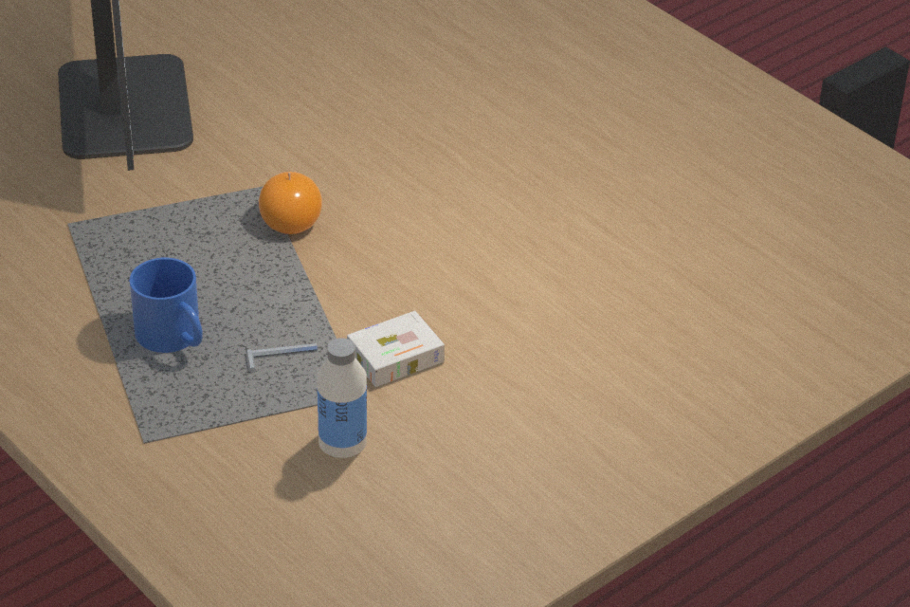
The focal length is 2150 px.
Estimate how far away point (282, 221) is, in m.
2.63
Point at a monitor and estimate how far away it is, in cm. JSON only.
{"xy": [101, 100], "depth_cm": 282.4}
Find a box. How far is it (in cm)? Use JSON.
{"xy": [397, 348], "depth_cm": 247.0}
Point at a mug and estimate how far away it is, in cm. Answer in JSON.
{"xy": [165, 305], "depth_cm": 244.8}
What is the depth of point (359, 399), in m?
2.33
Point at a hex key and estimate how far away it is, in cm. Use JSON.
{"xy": [276, 351], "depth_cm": 249.1}
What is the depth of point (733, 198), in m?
2.75
